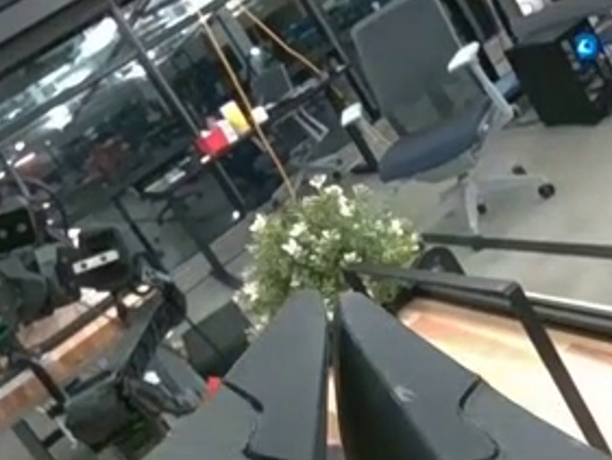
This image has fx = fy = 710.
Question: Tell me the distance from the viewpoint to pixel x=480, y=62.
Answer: Approximately 325.7 centimetres.

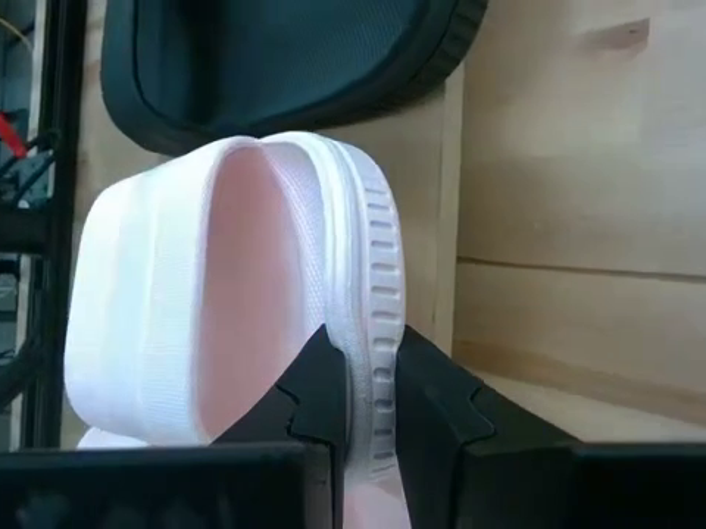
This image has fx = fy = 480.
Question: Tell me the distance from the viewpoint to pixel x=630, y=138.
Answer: Approximately 16.8 centimetres.

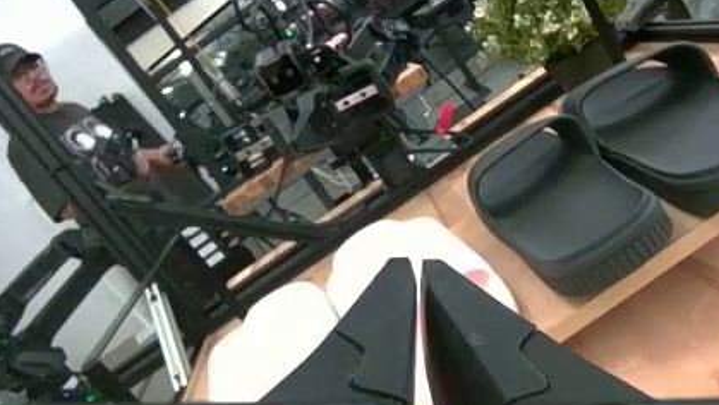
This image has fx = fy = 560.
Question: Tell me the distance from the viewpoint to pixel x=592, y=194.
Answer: Approximately 33.7 centimetres.

